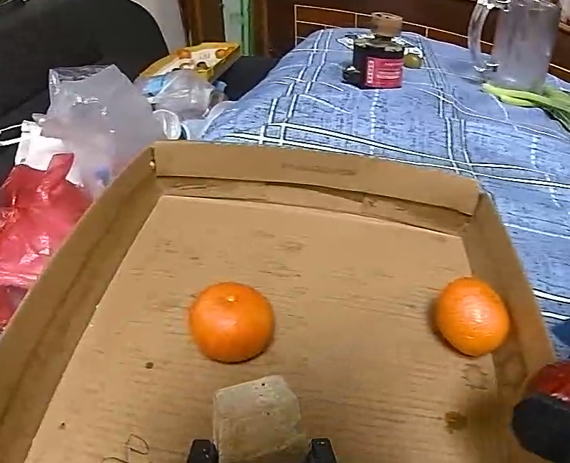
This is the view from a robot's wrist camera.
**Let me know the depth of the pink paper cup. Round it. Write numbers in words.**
No pink paper cup visible

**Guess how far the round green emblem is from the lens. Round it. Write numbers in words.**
No round green emblem in view

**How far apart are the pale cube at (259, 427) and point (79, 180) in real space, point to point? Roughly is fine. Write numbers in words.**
Six hundred sixty-four millimetres

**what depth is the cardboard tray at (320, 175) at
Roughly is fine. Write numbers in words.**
Two hundred fifty-eight millimetres

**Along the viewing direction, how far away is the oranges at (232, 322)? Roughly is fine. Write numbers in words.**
One hundred sixty millimetres

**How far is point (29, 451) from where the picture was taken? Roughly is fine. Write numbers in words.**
One hundred thirty-one millimetres

